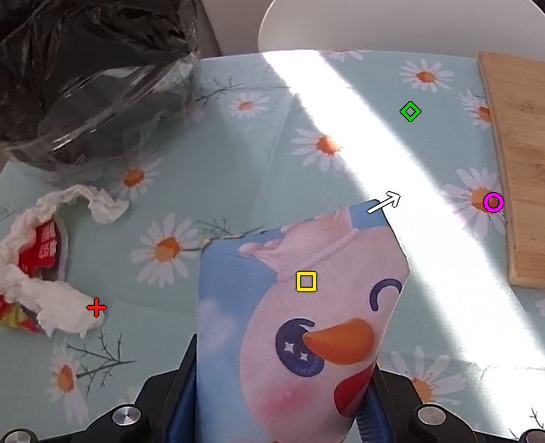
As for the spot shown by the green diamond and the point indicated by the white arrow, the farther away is the spot shown by the green diamond.
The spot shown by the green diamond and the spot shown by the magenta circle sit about 11.4 cm from each other.
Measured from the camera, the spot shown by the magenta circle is 24.7 cm away.
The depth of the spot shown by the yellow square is 9.1 cm.
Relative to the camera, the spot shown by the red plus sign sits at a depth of 26.1 cm.
